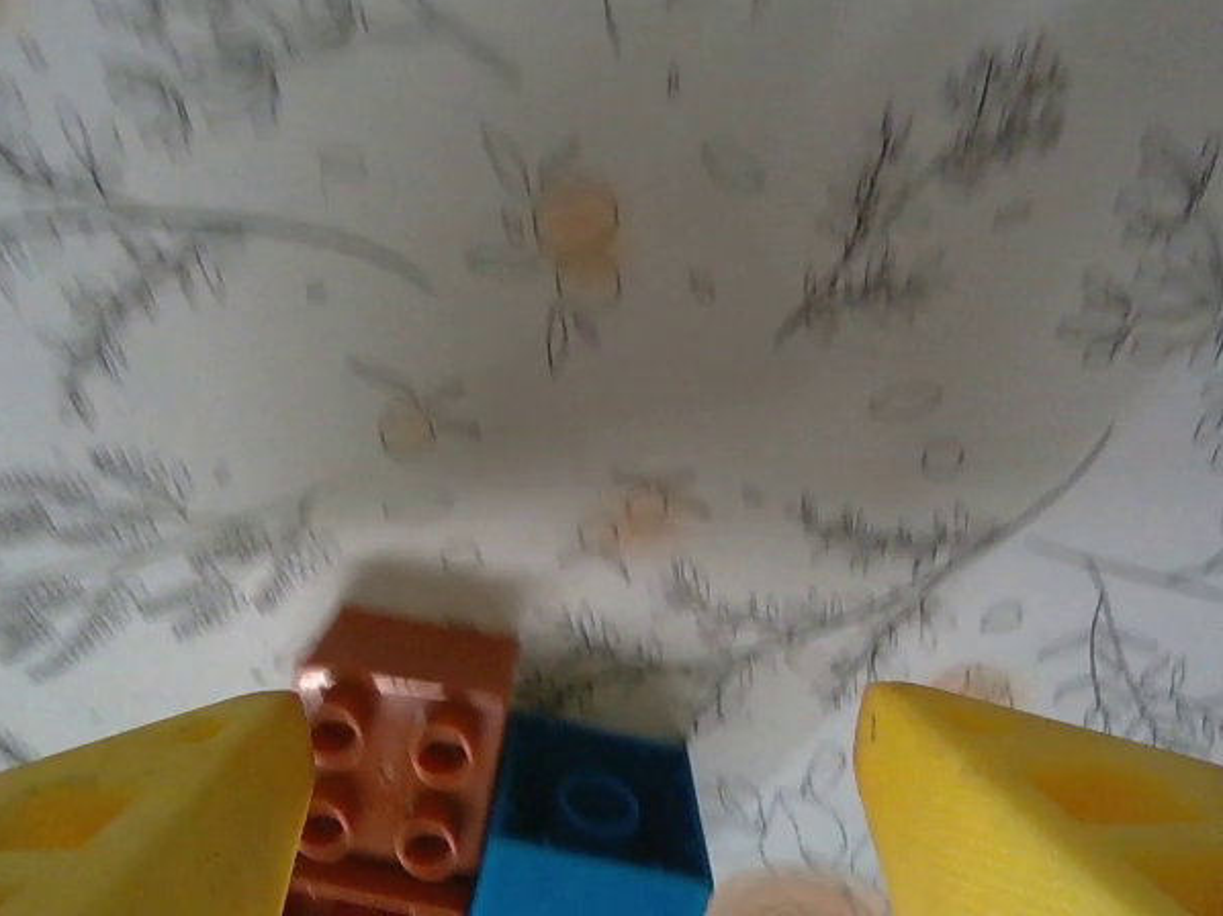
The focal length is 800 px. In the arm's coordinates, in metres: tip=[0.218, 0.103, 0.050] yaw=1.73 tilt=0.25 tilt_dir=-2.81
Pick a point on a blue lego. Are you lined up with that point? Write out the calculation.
Blue lego: pixel (590, 814)
Spot straight below the gripper: (591, 593)
Error right in the picture ≈ 0.000 m
Error up in the picture ≈ -0.027 m
Picture right, in the arm's axes = (cos(yaw), sin(yaw)) = (cos(1.73), sin(1.73)) = (-0.159, 0.987)
Picture up, in the arm's axes = (-sin(yaw), cos(yaw)) = (-0.987, -0.159)
Move = error right × picture right + error up × picture up = 0.000 × (-0.159, 0.987) + (-0.027) × (-0.987, -0.159) = (0.027, 0.004) m
New position = tip + move = (0.218, 0.103) + (0.027, 0.004) = (0.245, 0.107) m
Length of the move = √(0.027² + 0.004²) = 0.027 m
Lined up (within 0.02 m)? 0.027 ≥ 0.02, so no
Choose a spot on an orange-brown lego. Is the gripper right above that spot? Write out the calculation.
Orange-brown lego: pixel (405, 743)
Spot straight below the gripper: (591, 593)
Error right in the picture ≈ -0.027 m
Error up in the picture ≈ -0.017 m
Picture right, in the arm's axes = (cos(yaw), sin(yaw)) = (cos(1.73), sin(1.73)) = (-0.159, 0.987)
Picture up, in the arm's axes = (-sin(yaw), cos(yaw)) = (-0.987, -0.159)
Move = error right × picture right + error up × picture up = -0.027 × (-0.159, 0.987) + (-0.017) × (-0.987, -0.159) = (0.021, -0.024) m
New position = tip + move = (0.218, 0.103) + (0.021, -0.024) = (0.239, 0.079) m
Length of the move = √(0.021² + (-0.024)²) = 0.032 m
Lined up (within 0.02 m)? 0.032 ≥ 0.02, so no
